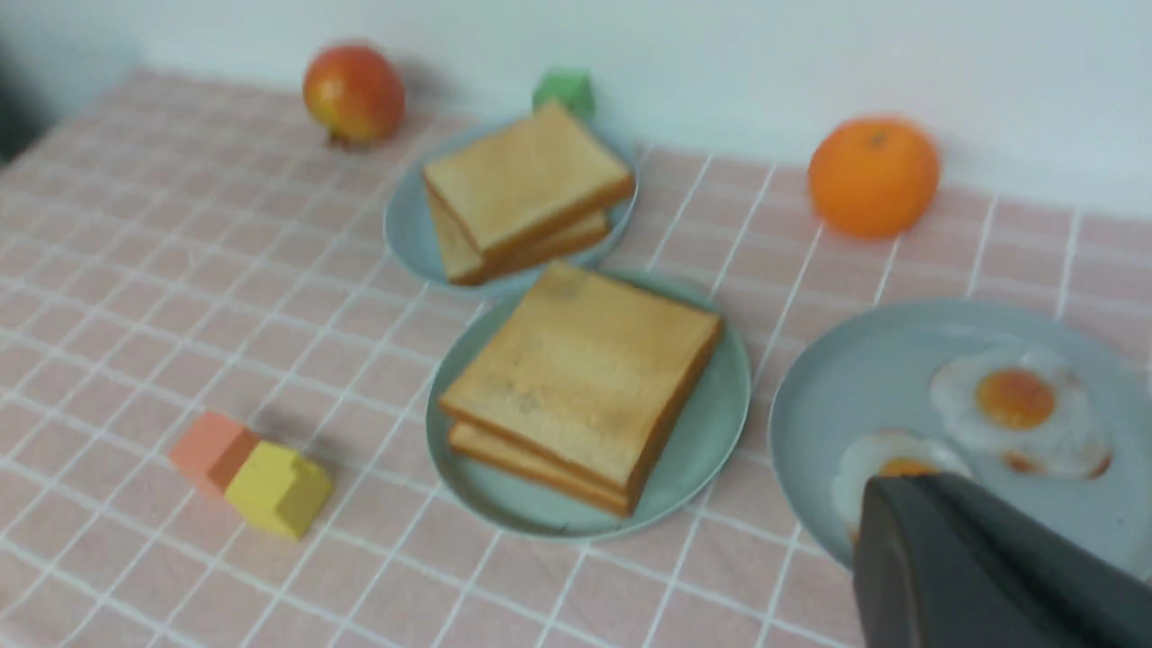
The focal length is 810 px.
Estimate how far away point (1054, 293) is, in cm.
47.0
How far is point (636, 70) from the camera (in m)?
0.61
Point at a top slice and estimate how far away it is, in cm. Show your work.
Position in the image: (537, 174)
Edges: (453, 216), (602, 144)
Apparent span = √((602 − 453)² + (216 − 144)²) = 165 px
Actual span ≈ 11.5 cm
Distance from the camera = focal length × actual span ÷ apparent span = 810 × 11.5 ÷ 165 = 56.5 cm
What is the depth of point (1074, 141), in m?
0.51
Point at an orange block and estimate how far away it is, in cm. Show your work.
Position in the image: (210, 453)
Edges: (186, 433), (239, 468)
Apparent span = √((239 − 186)² + (468 − 433)²) = 64 px
Actual span ≈ 3.8 cm
Distance from the camera = focal length × actual span ÷ apparent span = 810 × 3.8 ÷ 64 = 48.1 cm
